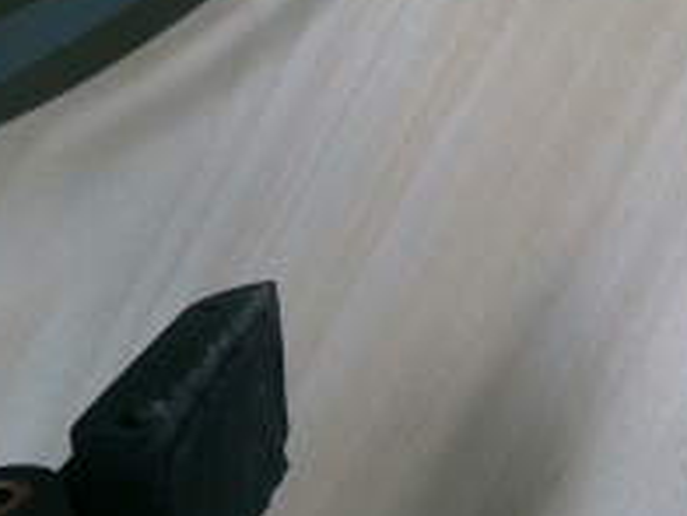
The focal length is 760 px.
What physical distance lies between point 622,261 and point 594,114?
33mm

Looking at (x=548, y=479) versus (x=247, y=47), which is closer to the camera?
(x=548, y=479)

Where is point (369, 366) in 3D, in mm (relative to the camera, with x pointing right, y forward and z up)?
(6, 150, -21)

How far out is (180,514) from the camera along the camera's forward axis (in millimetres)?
70

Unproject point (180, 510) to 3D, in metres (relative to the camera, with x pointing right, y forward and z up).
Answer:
(-0.014, 0.071, -0.023)

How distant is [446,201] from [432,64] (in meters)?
0.03

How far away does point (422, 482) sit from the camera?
0.476 feet

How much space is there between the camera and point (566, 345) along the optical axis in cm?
14.9

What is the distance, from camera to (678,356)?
0.15 metres

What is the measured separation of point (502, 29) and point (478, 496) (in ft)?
0.32

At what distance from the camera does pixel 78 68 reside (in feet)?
0.53

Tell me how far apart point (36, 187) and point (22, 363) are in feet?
0.11

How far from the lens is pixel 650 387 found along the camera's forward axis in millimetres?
146

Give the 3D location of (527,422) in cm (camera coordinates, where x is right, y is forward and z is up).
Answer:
(3.7, 14.6, -3.3)

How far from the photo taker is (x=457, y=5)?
0.545 feet

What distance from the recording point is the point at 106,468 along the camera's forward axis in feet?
0.23

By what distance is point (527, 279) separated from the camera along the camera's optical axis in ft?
0.50

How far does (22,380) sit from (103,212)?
0.04 meters

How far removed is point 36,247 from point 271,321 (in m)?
0.08
